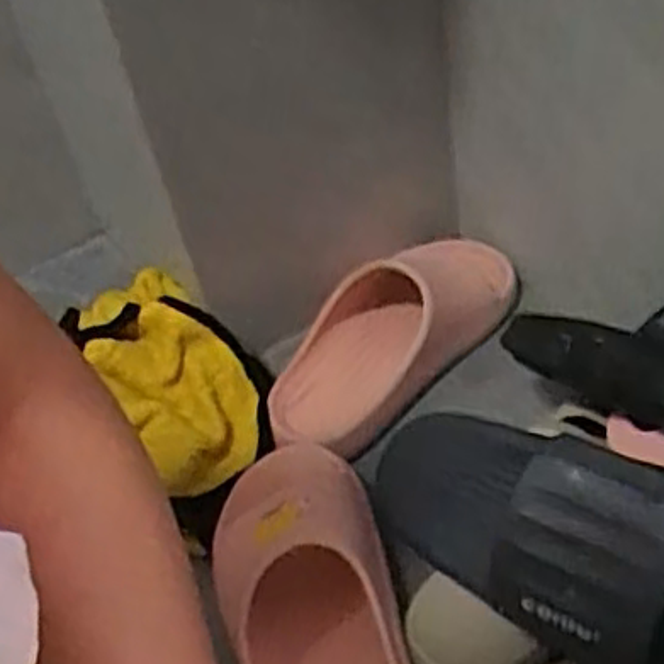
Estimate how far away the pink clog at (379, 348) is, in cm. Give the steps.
Opposite edges: (276, 445), (496, 247)
True span ≈ 21.1 cm
Span in the image = sqrt((496 - 276)^2 + (445 - 247)^2) = 296 px
Focal length ≈ 1030 px
Distance from the camera = focal length * true span / span in the image = 1030 * 21.1 / 296 = 73.4 cm
